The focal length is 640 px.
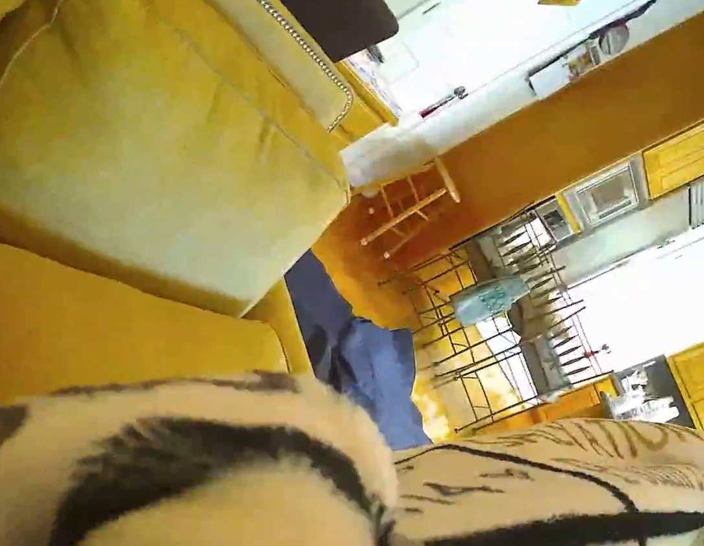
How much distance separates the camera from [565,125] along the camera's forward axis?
383.1 cm

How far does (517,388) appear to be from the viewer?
4.407 meters

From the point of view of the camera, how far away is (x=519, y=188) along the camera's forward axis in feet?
12.710

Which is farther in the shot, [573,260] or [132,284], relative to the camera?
[573,260]

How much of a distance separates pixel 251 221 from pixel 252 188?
56 mm

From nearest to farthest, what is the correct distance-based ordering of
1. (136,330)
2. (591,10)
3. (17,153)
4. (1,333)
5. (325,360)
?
(1,333)
(17,153)
(136,330)
(325,360)
(591,10)

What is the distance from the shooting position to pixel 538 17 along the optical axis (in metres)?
3.331

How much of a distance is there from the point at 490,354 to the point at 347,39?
2888 millimetres

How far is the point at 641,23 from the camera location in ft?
11.674

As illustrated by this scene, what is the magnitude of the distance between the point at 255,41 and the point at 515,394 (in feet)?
12.592

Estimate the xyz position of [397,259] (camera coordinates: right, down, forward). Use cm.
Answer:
(30.9, -9.7, 411.9)

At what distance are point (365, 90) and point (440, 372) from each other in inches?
92.39

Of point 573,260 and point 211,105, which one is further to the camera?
point 573,260

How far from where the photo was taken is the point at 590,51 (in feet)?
12.050

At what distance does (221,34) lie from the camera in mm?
844

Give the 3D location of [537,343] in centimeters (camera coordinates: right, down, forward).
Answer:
(110.7, 40.2, 372.5)

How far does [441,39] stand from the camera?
327.4cm

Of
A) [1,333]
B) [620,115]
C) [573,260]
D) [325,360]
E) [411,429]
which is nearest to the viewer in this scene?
[1,333]

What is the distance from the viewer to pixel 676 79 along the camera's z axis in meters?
3.592

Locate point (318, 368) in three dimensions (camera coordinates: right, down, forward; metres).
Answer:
(-0.127, 0.383, 2.547)

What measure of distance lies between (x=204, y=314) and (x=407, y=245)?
3.252 meters

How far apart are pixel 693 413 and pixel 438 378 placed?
263.2cm

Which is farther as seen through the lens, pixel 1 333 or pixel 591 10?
pixel 591 10
